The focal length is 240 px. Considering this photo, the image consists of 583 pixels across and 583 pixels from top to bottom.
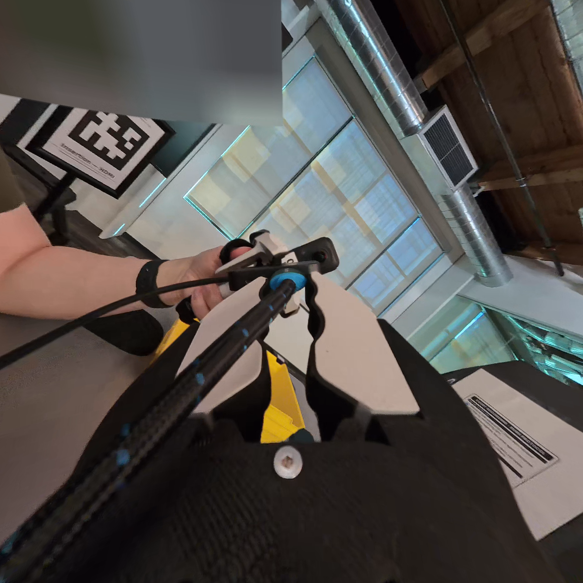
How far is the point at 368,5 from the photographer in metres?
1.887

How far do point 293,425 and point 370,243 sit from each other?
126.76 inches

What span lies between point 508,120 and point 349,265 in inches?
81.53

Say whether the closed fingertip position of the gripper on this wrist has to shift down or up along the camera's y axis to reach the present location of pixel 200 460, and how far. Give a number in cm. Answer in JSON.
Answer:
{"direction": "down", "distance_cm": 4.2}

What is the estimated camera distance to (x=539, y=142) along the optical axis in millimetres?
2262

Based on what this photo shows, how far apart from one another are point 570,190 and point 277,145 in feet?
9.750

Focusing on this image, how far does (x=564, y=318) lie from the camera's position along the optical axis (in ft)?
7.725

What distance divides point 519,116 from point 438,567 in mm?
3405

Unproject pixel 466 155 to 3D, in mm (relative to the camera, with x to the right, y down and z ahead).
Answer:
(1628, -1267, 2270)

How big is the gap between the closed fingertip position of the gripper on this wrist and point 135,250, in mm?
2958

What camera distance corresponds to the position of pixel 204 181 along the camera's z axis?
2.690 metres

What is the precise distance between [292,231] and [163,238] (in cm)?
148.1

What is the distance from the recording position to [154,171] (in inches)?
91.21

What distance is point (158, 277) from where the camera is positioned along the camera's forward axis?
0.296 metres

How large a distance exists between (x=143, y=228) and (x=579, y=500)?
317.7cm

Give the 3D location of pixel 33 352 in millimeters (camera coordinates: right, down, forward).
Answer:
(-317, 76, 301)

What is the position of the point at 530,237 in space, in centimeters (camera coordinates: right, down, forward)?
(306.3, -68.8, 314.1)

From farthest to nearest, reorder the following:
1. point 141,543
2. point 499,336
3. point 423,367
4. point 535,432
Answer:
point 499,336 → point 535,432 → point 423,367 → point 141,543

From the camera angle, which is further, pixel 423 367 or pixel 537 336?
pixel 537 336

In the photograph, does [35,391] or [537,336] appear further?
[537,336]

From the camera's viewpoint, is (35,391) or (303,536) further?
(35,391)

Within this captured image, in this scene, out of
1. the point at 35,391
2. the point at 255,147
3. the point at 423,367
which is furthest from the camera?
the point at 255,147

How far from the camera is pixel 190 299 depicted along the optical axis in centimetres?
26.9

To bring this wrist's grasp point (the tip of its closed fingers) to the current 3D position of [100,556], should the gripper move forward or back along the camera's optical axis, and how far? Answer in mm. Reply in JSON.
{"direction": "back", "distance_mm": 106}

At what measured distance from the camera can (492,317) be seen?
4.080 m

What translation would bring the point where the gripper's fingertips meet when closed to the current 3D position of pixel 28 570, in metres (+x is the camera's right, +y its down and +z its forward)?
(-0.039, 0.049, -0.108)

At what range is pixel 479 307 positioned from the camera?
4083 millimetres
